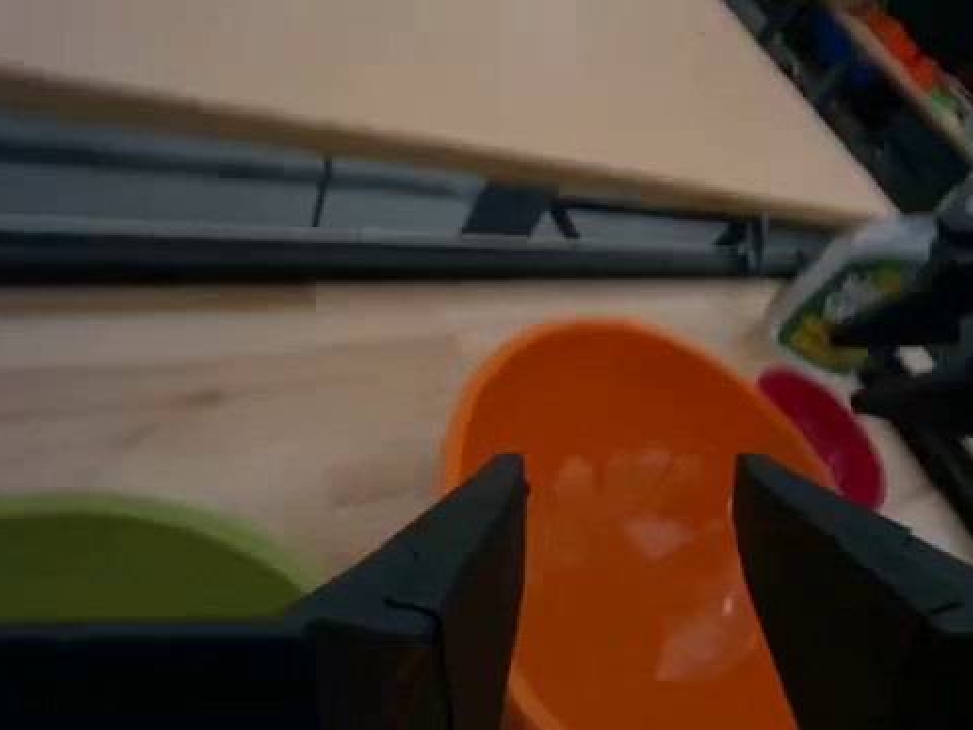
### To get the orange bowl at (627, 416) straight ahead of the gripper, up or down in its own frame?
Move the gripper down.

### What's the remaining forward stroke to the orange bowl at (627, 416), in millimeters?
224 millimeters in the pointing direction.

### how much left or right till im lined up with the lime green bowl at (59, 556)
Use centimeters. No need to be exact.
Something like 16 centimeters left.

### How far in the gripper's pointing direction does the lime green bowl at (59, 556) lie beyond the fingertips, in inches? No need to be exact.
2 inches along the approach axis.

